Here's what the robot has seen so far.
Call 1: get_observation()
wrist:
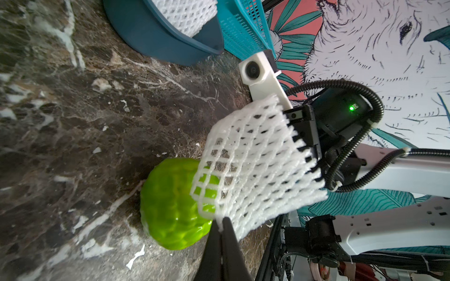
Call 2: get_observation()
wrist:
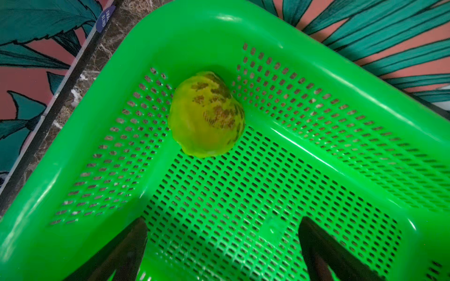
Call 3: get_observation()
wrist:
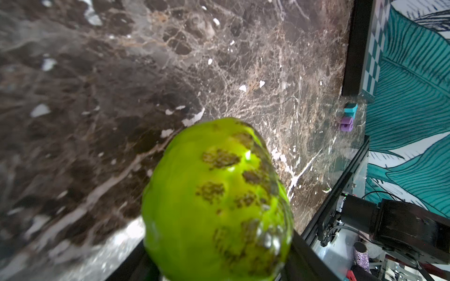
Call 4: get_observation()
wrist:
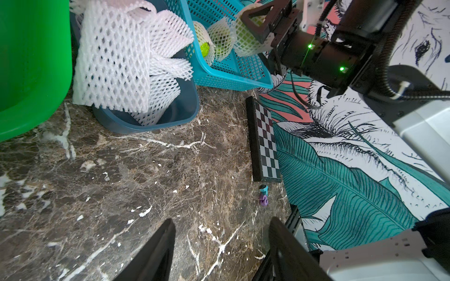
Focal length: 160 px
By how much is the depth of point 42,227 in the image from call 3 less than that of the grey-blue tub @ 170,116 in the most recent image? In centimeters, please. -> 23.5 cm.
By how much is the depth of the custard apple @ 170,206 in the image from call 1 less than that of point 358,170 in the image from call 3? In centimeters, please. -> 35.7 cm.
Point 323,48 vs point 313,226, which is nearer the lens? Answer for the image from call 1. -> Point 313,226.
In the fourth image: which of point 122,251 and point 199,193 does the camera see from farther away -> Point 199,193.
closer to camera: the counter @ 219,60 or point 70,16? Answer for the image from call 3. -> Point 70,16.
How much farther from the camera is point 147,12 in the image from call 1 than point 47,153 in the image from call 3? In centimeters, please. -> 6.4 cm.
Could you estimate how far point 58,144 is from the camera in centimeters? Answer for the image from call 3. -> 7.7 cm.
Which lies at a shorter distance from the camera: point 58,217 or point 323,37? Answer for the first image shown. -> Point 58,217.
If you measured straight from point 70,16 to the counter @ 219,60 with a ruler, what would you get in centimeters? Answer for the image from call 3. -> 8.8 cm.
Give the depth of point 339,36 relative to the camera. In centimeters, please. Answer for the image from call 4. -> 22.2 cm.
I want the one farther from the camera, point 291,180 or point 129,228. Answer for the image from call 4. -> Point 291,180.
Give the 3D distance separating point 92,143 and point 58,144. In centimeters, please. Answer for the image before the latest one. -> 1.3 cm.
